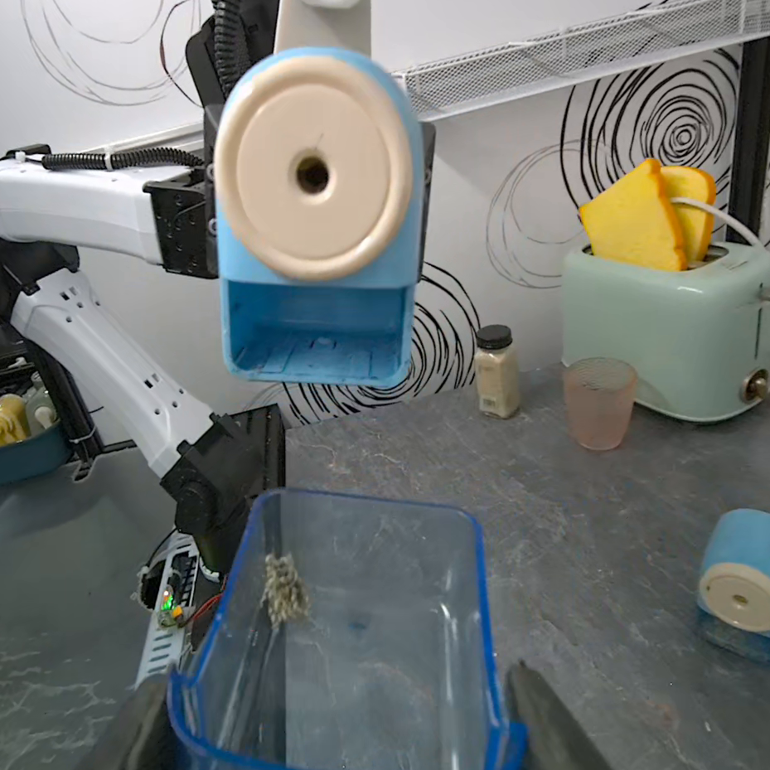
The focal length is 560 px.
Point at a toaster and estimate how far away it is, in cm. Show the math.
Position in the image: (692, 324)
Edges: (673, 272), (679, 418)
Size in the image = √((679 - 673)² + (418 - 272)²) = 146 px
Real size ≈ 15.3 cm
Distance from the camera = focal length × real size / size in the image = 560 × 15.3 / 146 = 58.7 cm
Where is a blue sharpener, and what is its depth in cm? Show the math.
Position in the image: (753, 565)
Edges: (733, 651), (767, 513)
Size in the image = √((767 - 733)² + (651 - 513)²) = 142 px
Real size ≈ 9.7 cm
Distance from the camera = focal length × real size / size in the image = 560 × 9.7 / 142 = 38.3 cm
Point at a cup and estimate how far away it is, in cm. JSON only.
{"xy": [598, 382], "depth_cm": 63.4}
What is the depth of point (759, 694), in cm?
38.3
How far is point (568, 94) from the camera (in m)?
0.734
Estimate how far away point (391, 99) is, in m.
0.132
